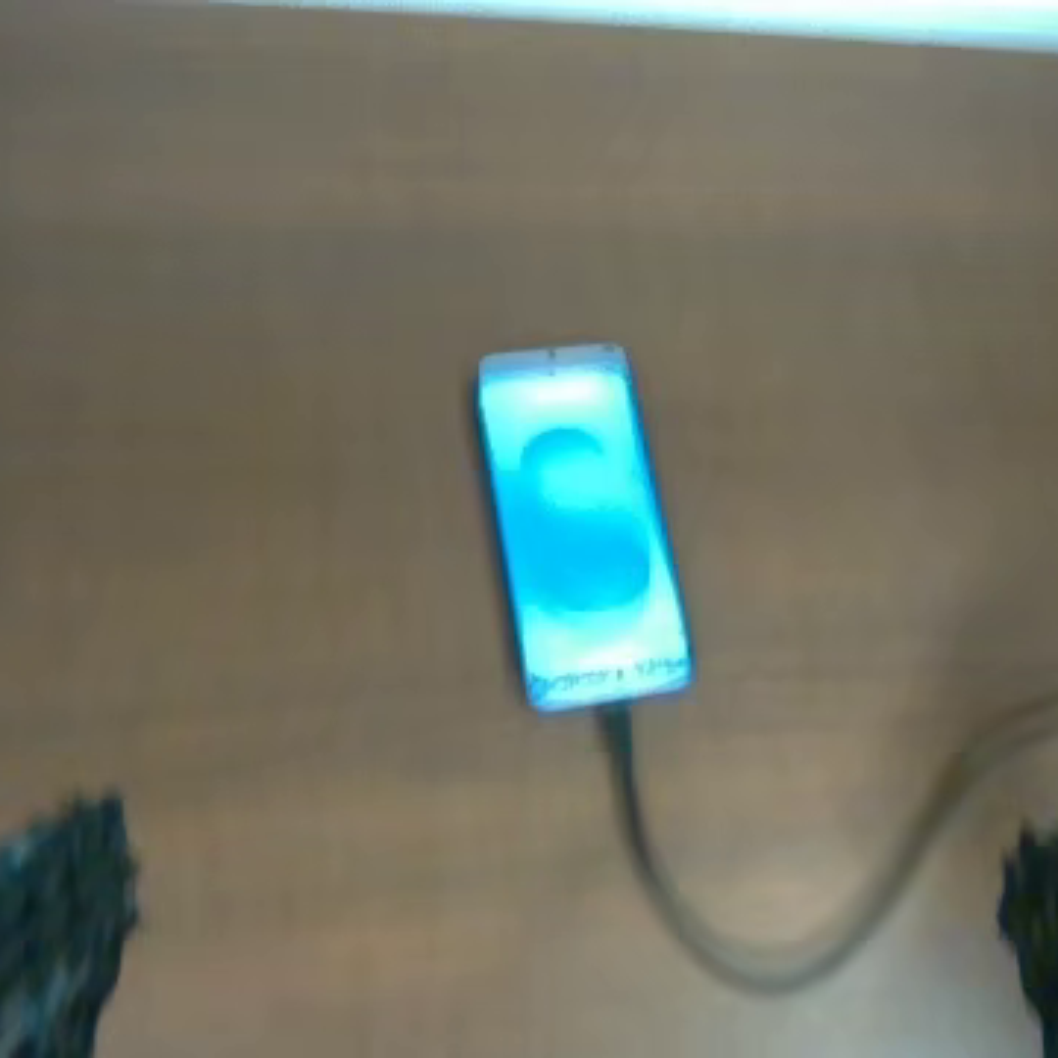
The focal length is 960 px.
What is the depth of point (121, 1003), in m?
0.35
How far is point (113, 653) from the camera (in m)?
0.38
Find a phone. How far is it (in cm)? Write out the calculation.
Position in the image: (595, 598)
Edge pixels: (550, 350), (613, 700)
Size in pixels = √((613 − 550)² + (700 − 350)²) = 356 px
Physical size ≈ 16.6 cm
Distance = focal length × physical size ÷ size in pixels = 960 × 16.6 ÷ 356 = 44.8 cm
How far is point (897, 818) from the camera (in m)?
0.42
